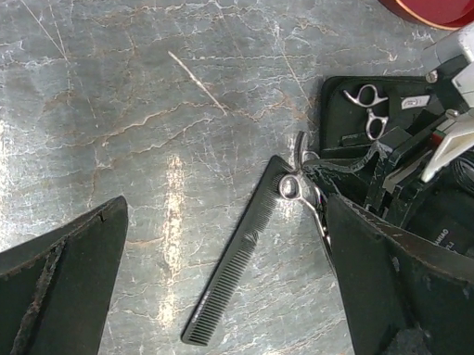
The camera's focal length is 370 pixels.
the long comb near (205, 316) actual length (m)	0.184
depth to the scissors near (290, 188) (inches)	13.6
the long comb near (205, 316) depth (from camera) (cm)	32.0
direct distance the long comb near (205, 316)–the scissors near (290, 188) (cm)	13.9
